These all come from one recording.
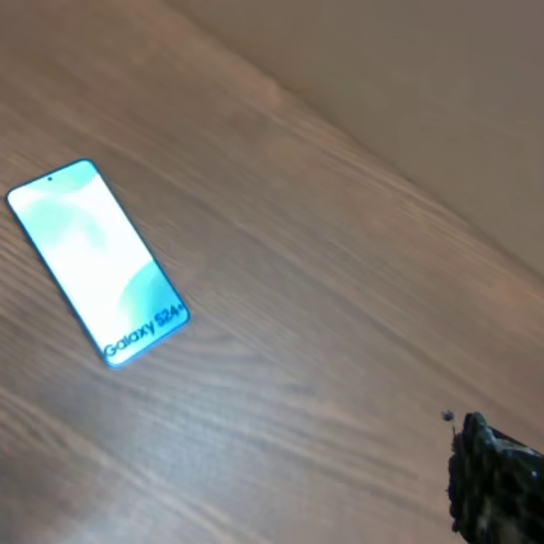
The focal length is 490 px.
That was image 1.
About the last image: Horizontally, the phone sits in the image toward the left.
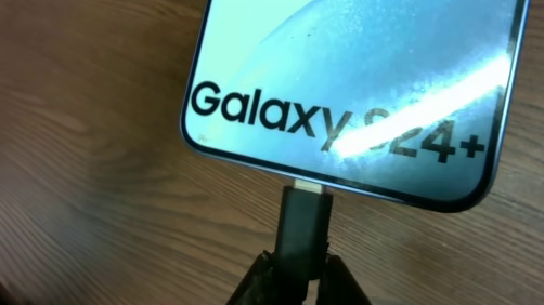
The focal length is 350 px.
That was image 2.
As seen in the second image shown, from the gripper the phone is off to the right.
